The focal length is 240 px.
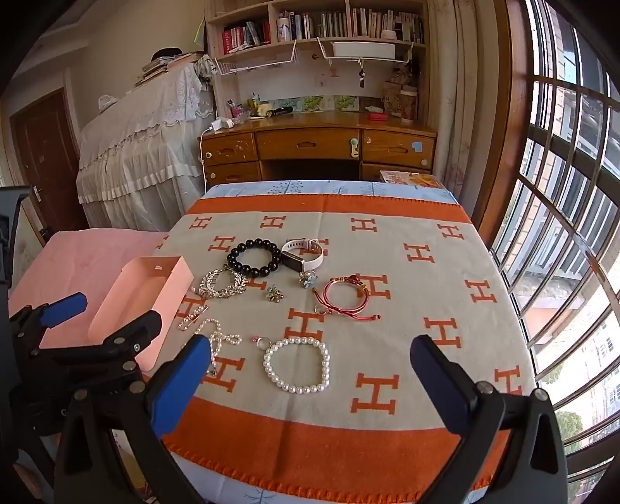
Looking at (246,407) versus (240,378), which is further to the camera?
(240,378)

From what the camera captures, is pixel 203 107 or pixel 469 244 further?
pixel 203 107

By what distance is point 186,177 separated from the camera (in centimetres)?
113.9

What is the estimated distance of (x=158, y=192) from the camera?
1.19 metres

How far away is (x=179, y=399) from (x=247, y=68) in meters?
1.44

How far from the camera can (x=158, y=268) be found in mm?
343

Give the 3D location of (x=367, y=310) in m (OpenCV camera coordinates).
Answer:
(0.071, 0.054, 0.291)

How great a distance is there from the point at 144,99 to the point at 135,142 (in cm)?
30.5

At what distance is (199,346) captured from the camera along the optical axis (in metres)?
0.09

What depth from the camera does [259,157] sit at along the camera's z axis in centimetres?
106.7

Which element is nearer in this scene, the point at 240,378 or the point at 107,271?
the point at 240,378

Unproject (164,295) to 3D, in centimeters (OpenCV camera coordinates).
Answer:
(-20.2, 3.9, 28.2)

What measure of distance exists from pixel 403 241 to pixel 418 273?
0.08m

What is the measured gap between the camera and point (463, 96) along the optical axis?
0.61 metres

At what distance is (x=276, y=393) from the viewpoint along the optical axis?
8.75 inches

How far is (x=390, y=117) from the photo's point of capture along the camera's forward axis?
1027 mm

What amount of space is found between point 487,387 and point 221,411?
24.3cm

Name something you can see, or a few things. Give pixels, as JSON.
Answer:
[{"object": "red cord bracelet", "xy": [344, 296]}, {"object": "pearl bracelet", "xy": [296, 365]}]
